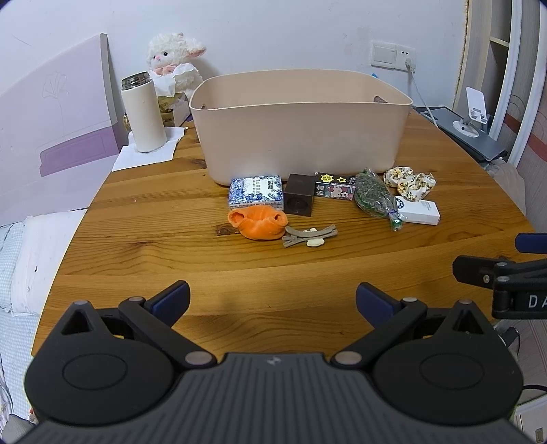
How far off is the orange cloth at x=257, y=224 from whoever took this picture?
Answer:
About 266 millimetres.
How far does the orange cloth at x=257, y=224 sit from the wooden table at x=154, y=246?
Answer:
About 127 millimetres.
What distance separates the white box at x=418, y=211 from the camera?
Answer:
About 280 millimetres.
Work out whether the beige plastic bin at x=300, y=136 or the dark slab at x=483, y=143 is the more distant one.
Answer:
The dark slab.
which is deeper the white thermos at x=142, y=113 or the floral scrunchie at x=410, y=183
Answer:
The white thermos.
Quick one: depth of the plush lamb at x=174, y=63?
Answer:
About 501 millimetres.
